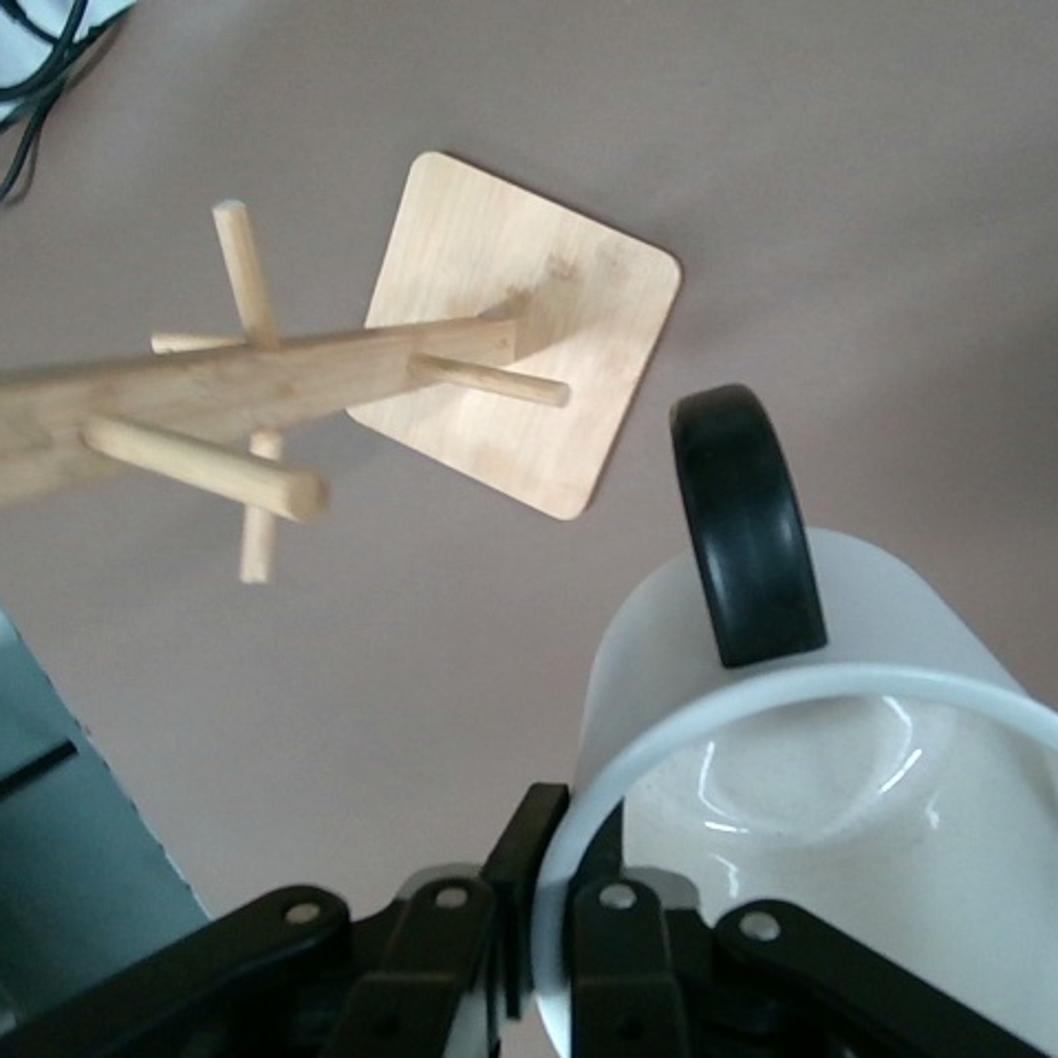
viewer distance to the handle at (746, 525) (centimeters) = 12
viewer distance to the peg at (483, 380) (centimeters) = 36
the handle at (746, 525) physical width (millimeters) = 16
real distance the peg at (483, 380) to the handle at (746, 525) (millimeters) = 262
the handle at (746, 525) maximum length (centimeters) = 4
